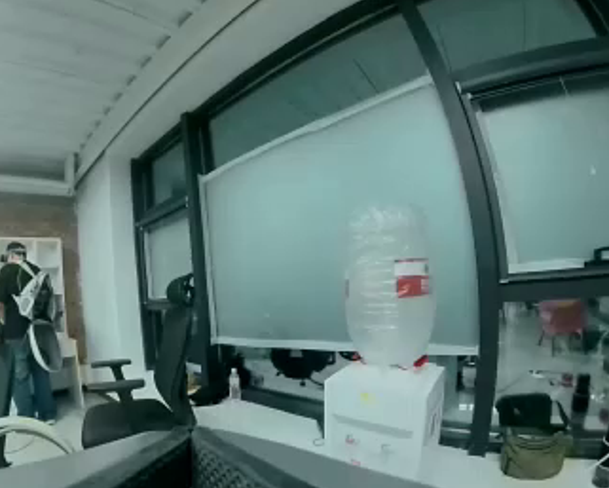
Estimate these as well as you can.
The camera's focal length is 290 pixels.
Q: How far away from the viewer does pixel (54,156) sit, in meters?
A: 2.46
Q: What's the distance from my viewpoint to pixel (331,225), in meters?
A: 1.60
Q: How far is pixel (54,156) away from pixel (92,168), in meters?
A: 0.54
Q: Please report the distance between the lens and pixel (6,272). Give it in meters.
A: 1.48
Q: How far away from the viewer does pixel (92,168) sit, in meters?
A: 2.63
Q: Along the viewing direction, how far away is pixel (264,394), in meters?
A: 1.72
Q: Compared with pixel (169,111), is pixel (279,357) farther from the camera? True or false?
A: False.
